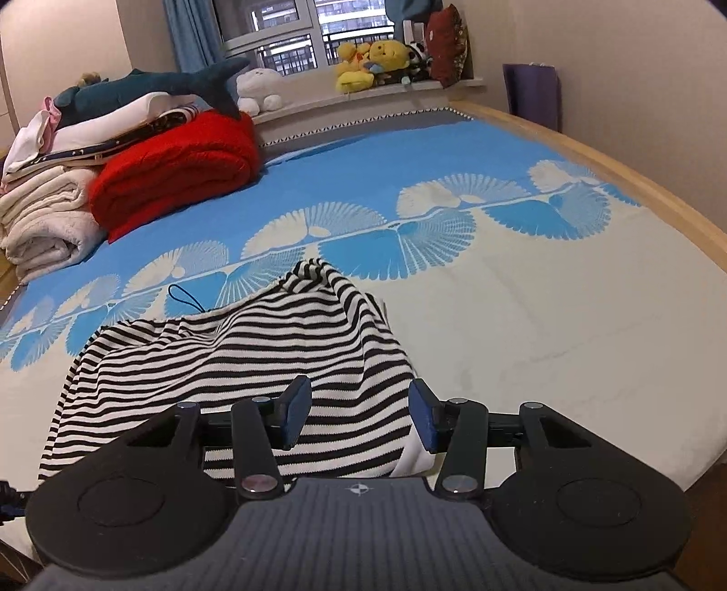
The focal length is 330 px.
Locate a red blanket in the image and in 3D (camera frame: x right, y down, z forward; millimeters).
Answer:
(182, 168), at (-507, -393, 826)

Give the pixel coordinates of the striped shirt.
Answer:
(255, 346)

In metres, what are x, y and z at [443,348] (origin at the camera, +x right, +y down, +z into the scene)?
(0.086, 0.044, 0.344)

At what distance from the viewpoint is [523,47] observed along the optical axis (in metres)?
1.032

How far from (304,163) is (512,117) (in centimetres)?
68.8

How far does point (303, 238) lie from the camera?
0.597 meters

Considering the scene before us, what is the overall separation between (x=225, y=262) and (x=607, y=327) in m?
0.612

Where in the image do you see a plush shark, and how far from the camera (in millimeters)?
(150, 87), 808 millimeters

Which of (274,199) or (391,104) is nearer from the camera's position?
(274,199)

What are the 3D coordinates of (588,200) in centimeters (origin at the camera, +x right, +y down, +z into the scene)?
(43.1, -20.0, 51.6)

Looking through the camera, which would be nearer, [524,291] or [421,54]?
[524,291]

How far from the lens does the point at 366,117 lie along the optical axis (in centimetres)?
128.1

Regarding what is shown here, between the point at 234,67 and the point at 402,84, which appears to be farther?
the point at 402,84

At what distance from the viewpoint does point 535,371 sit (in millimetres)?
295

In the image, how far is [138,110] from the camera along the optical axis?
760mm

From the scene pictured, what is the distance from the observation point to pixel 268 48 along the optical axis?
5.492 ft

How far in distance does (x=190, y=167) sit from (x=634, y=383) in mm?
1063

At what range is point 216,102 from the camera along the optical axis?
913 millimetres

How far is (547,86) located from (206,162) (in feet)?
4.055

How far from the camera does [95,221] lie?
85.8cm
